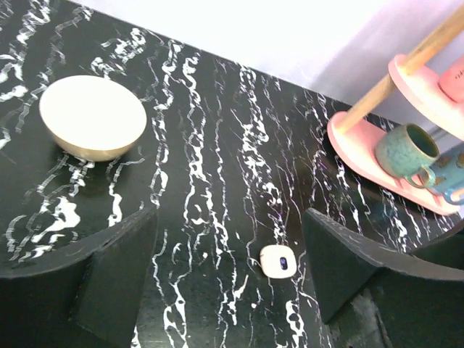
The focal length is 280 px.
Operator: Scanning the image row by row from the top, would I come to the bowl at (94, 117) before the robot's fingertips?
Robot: yes
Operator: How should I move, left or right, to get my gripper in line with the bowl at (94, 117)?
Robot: left
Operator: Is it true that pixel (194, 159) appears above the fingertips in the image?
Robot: yes
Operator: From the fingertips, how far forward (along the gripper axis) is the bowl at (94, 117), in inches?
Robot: 8.0 inches
